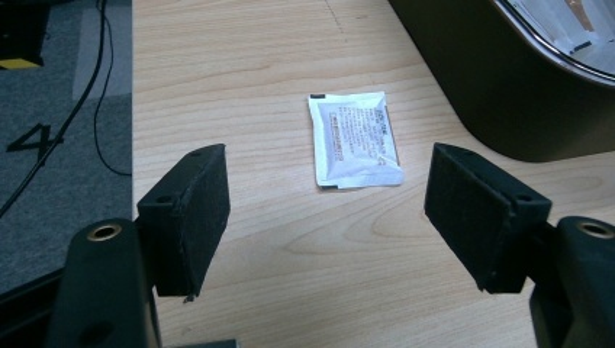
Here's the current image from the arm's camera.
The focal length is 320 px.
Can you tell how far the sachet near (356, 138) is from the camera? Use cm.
19 centimeters.

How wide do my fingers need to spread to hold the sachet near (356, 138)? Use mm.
47 millimeters.

